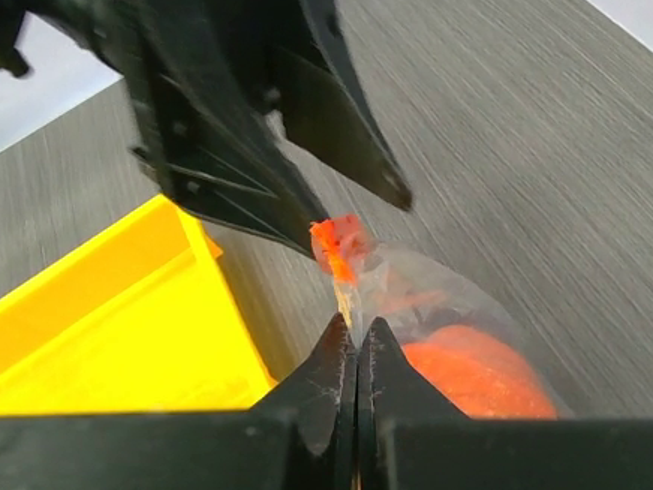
i need the depth for point (195,128)
[centimeters] Tell me briefly. Roughly 23.4 centimetres from the viewpoint.
Which is the closer of the two, point (586,242) or point (348,339)? Tell me briefly. Point (348,339) is in front.
Depth estimate for point (641,185), please. [centimeters] Tell me briefly. About 41.2 centimetres.
Need depth of point (315,357) from the camera. [centimeters] Tell me briefly. The depth is 11.0 centimetres.
distance camera point (436,406)
[centimeters] Tell me briefly. 8.5 centimetres from the camera.
Given 100 centimetres, is point (649,126) nearer the camera than that? Yes.
